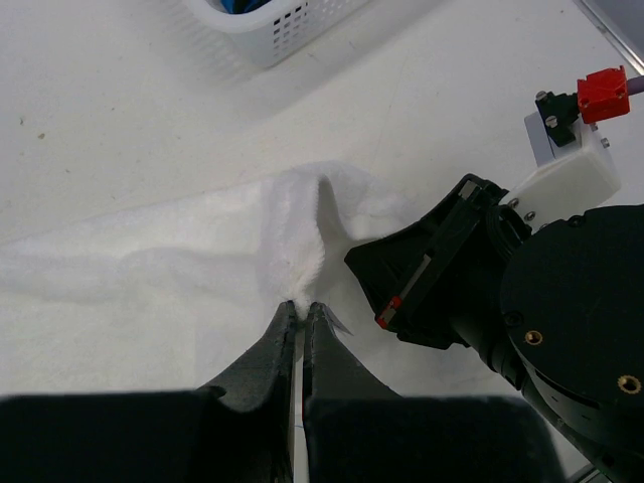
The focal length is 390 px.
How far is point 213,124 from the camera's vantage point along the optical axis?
0.37m

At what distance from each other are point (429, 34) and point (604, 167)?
0.876 feet

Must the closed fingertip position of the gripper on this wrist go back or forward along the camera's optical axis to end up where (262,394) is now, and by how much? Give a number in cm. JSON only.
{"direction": "back", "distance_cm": 7.8}

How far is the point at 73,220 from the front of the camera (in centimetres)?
35.1

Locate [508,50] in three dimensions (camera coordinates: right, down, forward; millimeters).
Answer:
(179, -192, 385)

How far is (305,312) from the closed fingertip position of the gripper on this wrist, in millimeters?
13

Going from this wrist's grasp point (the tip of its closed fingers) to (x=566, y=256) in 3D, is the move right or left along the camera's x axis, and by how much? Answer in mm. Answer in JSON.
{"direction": "right", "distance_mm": 73}

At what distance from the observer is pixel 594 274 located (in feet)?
0.33

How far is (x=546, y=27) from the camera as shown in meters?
0.39

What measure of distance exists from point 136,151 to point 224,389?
1.155 ft

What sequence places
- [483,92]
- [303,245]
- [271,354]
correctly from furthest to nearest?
[483,92]
[303,245]
[271,354]

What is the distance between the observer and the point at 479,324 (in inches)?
7.34

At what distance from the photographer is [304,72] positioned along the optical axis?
1.252 feet

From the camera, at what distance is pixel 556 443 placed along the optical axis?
0.31 m

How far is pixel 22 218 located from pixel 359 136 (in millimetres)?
317

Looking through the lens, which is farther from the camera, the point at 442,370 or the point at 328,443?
the point at 442,370

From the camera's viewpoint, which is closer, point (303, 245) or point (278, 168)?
point (303, 245)

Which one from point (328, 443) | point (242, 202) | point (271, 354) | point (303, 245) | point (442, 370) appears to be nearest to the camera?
point (328, 443)

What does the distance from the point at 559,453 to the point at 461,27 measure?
1.297 ft

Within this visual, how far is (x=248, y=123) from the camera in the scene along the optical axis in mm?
370

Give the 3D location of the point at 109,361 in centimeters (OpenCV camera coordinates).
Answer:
(-18.3, 9.7, 32.3)

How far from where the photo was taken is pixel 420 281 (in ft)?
0.68

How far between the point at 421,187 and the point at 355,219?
0.10 m

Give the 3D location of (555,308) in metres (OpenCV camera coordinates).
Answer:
(0.060, 0.017, 0.102)

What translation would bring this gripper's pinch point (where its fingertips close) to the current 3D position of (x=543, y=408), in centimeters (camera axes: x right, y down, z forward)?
(9.7, 4.3, 1.2)

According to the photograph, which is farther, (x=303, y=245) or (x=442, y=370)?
(x=442, y=370)

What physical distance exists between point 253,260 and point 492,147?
0.794 ft
